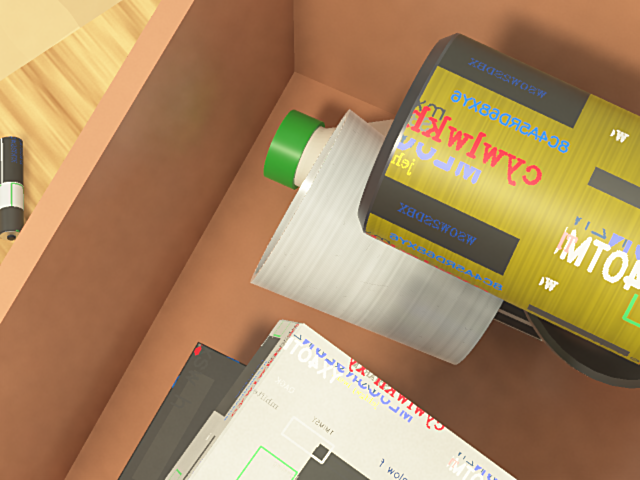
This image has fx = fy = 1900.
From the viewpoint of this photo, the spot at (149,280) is 0.739 metres away.
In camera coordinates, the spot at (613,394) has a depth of 0.760 metres.
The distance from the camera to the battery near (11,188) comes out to 0.788 metres.
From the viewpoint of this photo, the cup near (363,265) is 0.671 metres away.
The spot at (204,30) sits 0.667 metres from the camera.
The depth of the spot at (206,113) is 0.715 metres.
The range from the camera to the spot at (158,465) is 0.687 metres.
